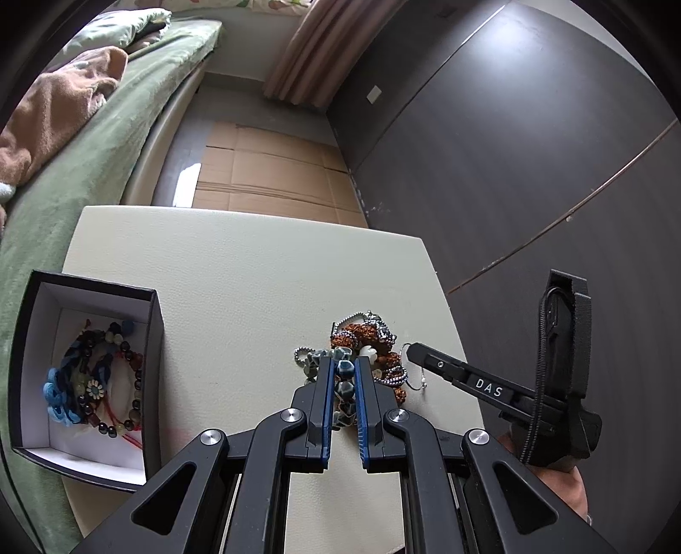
The estimated depth of the cream table @ x=238, y=272 from the camera is 22 centimetres.
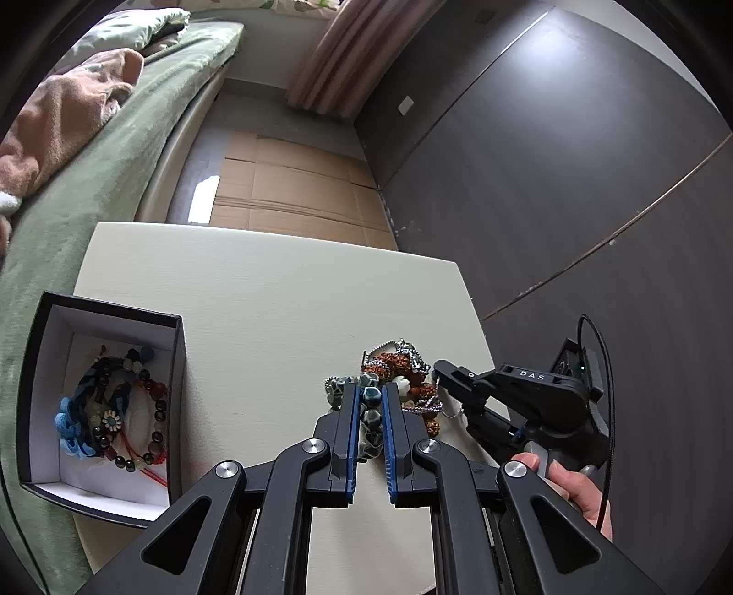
The estimated depth of the white table @ x=257, y=293 from the camera is 22 centimetres.
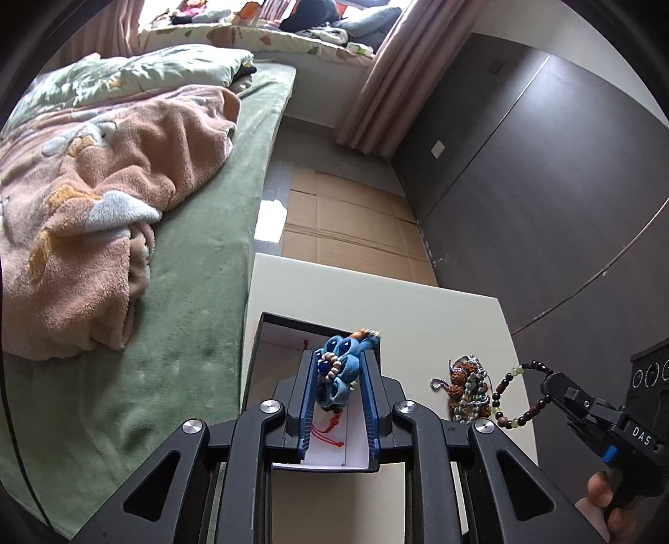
The estimated depth of pixel x=501, y=178 from the camera is 78 centimetres.
